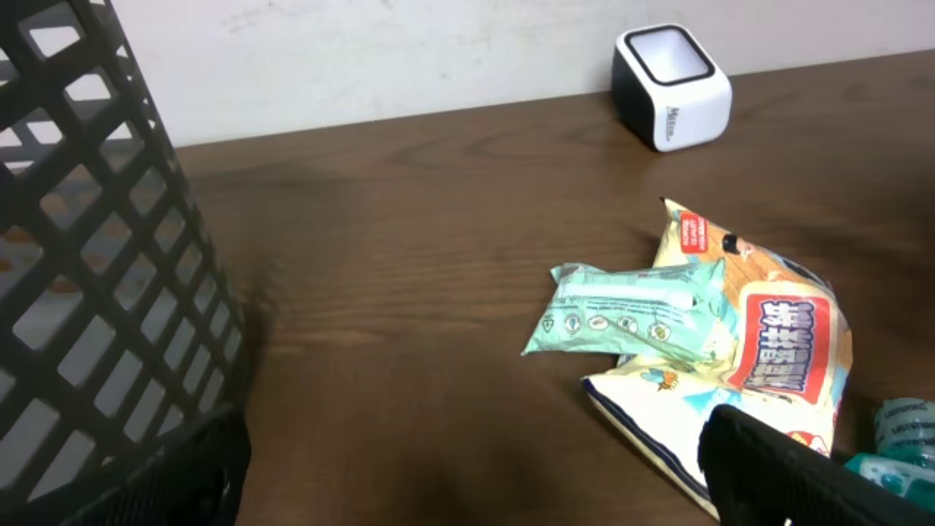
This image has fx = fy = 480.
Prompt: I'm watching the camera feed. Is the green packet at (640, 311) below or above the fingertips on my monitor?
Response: In the 2D image, the green packet at (640, 311) is above the fingertips.

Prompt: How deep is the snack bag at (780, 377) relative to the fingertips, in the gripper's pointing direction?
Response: Looks like 13.2 cm.

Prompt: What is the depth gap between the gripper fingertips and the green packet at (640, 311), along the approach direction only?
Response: About 17.2 cm along the axis.

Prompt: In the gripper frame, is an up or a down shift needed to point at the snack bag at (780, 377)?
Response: To aim directly at the snack bag at (780, 377), the end effector must shift, in its own frame, down.

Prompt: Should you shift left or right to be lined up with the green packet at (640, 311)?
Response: Right, judging by the image.

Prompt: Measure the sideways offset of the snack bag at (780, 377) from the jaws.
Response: Approximately 16.8 cm right.

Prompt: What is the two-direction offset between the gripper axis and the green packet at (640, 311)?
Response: Move the gripper 10.2 cm right and 7.9 cm down.

